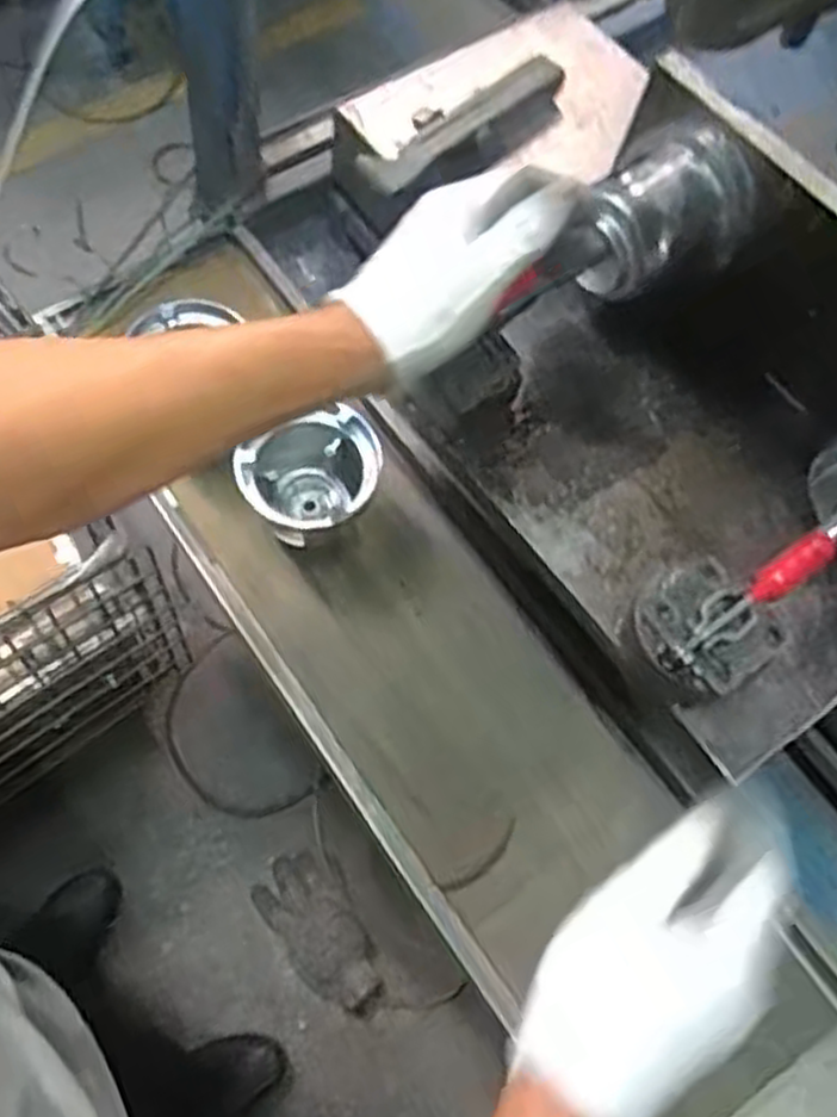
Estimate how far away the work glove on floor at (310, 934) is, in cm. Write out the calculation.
Edges: (278, 857), (367, 1016)
Actual size ~ 26.0 cm
Apparent size = sqrt((367 - 278)**2 + (1016 - 857)**2) = 182 px
Focal length ~ 900 px
Depth = focal length * actual size / apparent size = 900 * 26.0 / 182 = 128.6 cm
